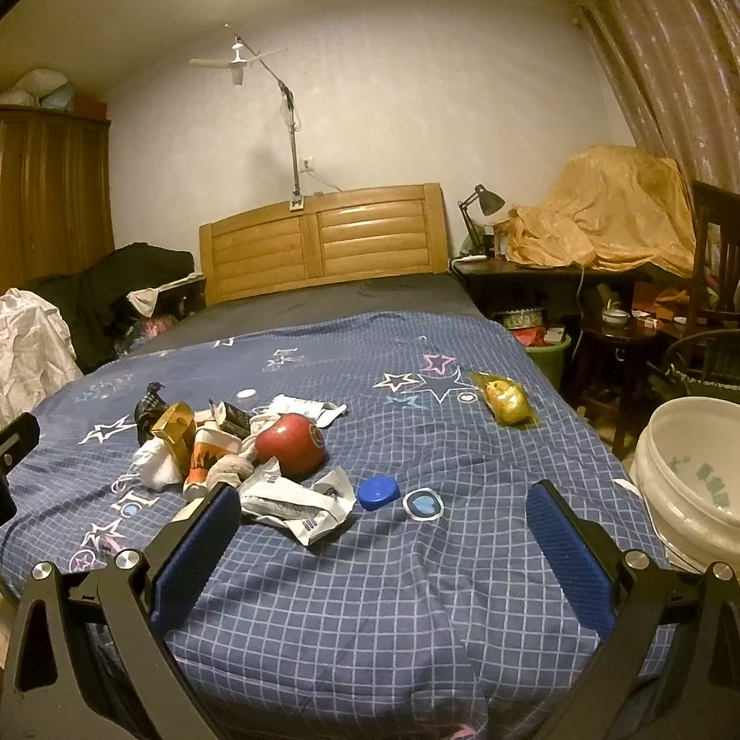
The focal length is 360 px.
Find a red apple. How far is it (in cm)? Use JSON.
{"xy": [295, 441], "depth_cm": 37.4}
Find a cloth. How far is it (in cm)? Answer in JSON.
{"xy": [617, 208], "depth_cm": 119.1}
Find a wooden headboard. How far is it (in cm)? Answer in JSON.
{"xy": [360, 234], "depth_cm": 188.4}
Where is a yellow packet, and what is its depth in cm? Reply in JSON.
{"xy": [507, 401], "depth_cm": 41.3}
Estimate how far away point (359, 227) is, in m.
1.873
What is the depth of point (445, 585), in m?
0.219
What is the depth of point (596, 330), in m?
0.996
